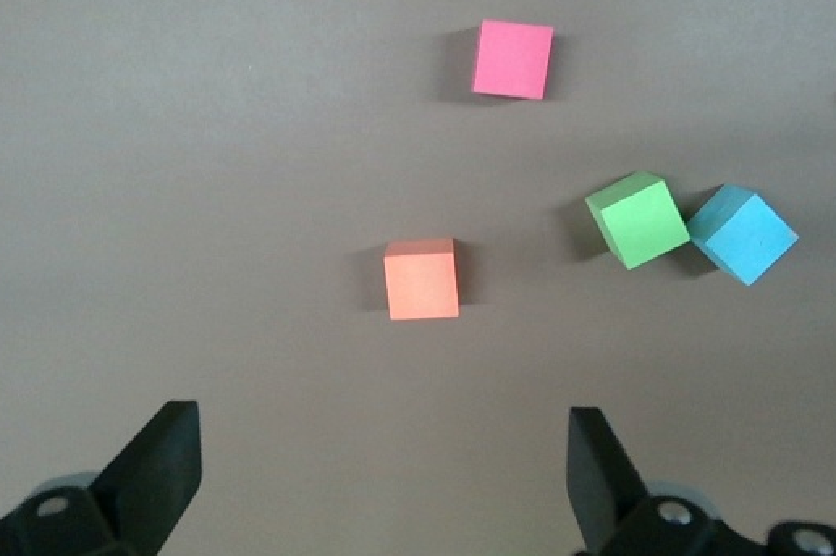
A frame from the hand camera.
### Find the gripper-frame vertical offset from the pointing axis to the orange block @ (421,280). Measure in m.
0.042 down

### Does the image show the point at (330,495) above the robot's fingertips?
no

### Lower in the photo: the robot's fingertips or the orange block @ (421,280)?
the robot's fingertips

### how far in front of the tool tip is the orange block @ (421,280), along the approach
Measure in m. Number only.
0.395

